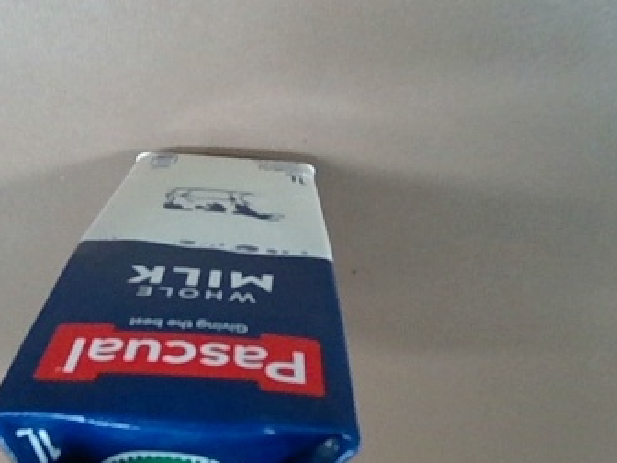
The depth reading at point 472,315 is 35.2 cm.
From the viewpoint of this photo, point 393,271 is 34.2 cm away.
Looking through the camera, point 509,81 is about 31.9 cm away.
